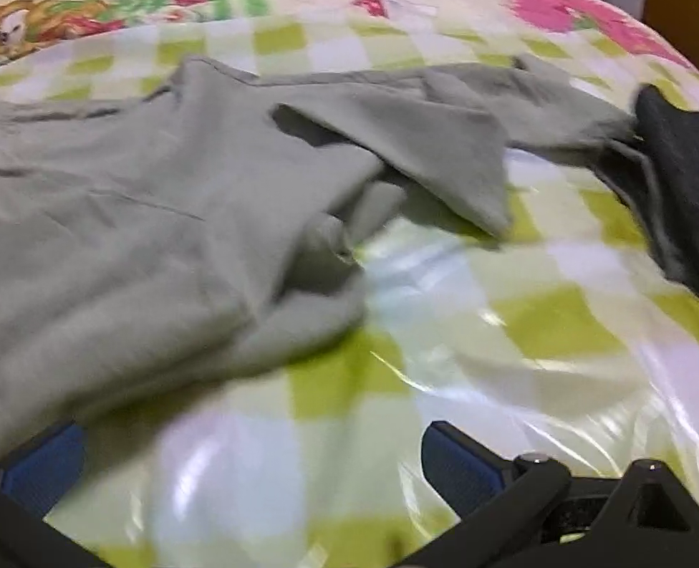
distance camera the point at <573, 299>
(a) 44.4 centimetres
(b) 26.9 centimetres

b

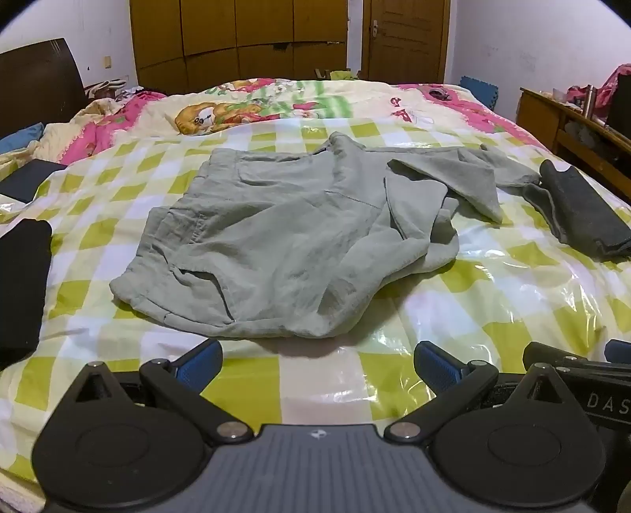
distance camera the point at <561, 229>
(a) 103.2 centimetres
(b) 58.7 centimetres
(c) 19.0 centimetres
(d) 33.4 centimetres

d

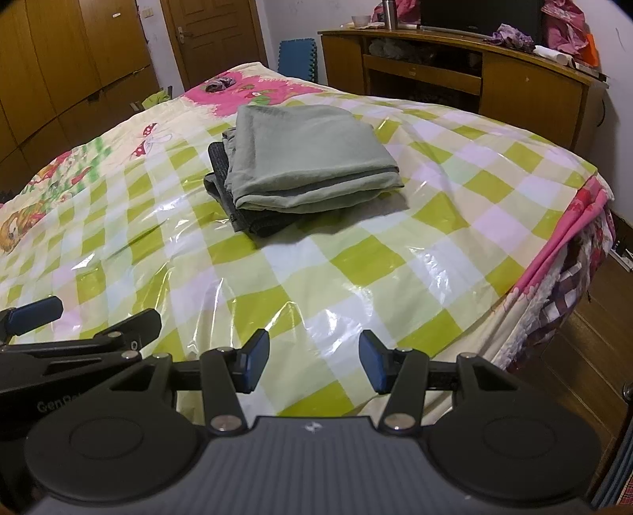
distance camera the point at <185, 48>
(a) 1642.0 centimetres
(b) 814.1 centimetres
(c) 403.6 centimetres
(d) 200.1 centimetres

d

